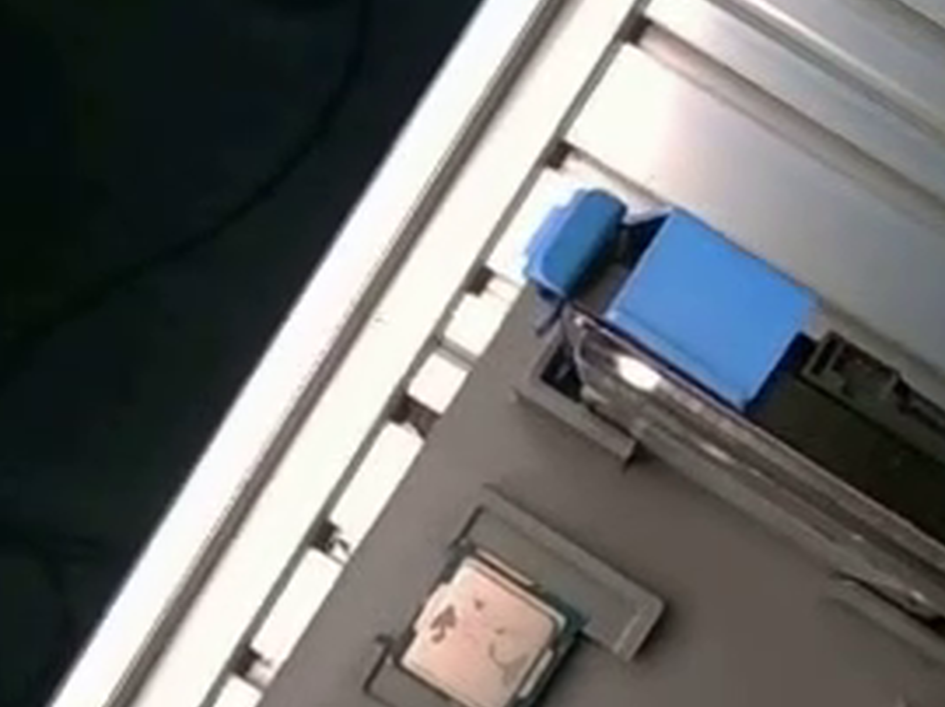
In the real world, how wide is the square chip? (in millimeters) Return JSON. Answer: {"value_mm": 36}
